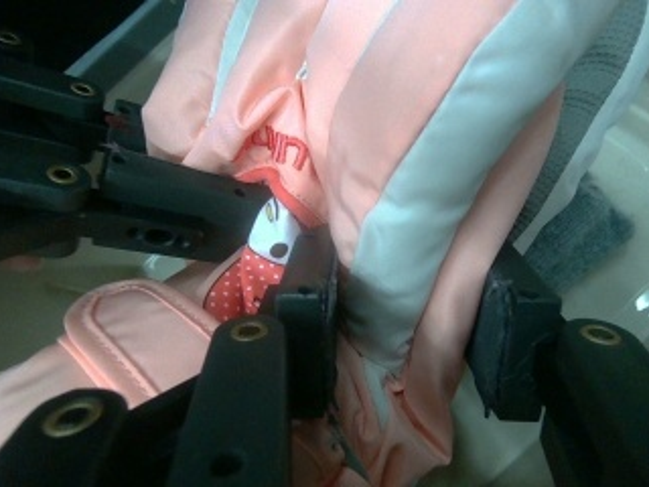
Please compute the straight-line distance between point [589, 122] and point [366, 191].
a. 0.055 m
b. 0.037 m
a
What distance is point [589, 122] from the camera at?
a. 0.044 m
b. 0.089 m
b
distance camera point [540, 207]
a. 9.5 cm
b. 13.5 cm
a
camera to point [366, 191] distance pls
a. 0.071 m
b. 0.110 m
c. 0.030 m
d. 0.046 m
a
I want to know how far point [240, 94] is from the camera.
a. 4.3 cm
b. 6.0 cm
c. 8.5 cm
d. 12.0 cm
c
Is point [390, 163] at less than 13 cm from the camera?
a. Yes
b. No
a
